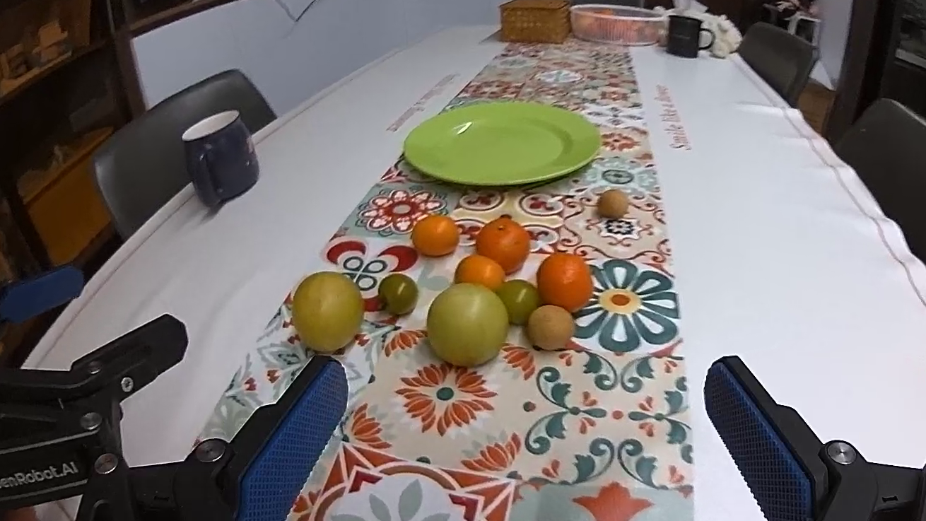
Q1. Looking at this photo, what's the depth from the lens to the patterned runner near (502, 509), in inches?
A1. Looks like 7.1 inches.

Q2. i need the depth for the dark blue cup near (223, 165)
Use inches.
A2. Around 15.7 inches.

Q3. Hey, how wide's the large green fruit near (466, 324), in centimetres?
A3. 4.7 centimetres or so.

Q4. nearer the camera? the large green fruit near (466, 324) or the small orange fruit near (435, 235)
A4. The large green fruit, it seems.

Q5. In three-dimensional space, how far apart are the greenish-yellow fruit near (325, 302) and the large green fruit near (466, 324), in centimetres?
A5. Estimated: 8.9 centimetres.

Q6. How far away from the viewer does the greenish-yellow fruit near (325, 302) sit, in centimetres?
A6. 24.2 centimetres.

